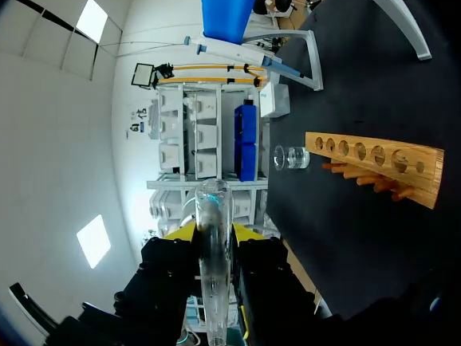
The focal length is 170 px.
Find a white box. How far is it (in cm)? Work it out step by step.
Pixel: (206, 139)
Opposite edges: (206, 125), (206, 148)
Size in pixels = 148 - 125 = 23 px
Real size ≈ 24.4 cm
Depth = focal length · real size / size in pixels = 170 · 24.4 / 23 = 180.3 cm
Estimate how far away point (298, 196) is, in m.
0.455
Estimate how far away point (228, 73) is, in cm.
214.7
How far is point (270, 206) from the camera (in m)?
0.717
